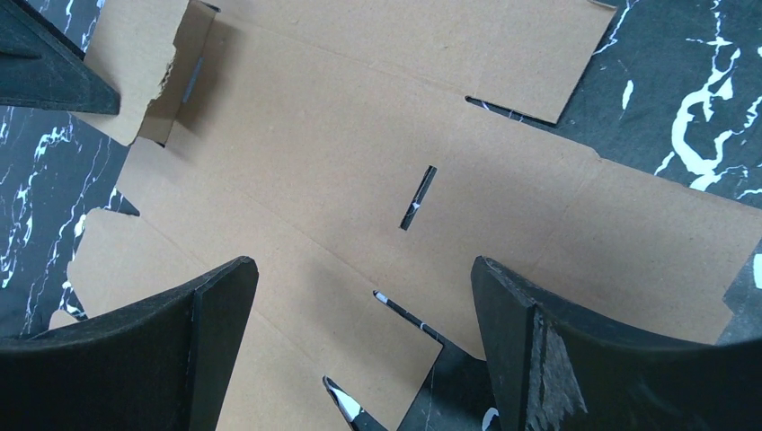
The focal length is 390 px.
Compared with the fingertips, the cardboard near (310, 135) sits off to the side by one inch to the left.
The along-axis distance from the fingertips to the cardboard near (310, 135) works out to three inches.
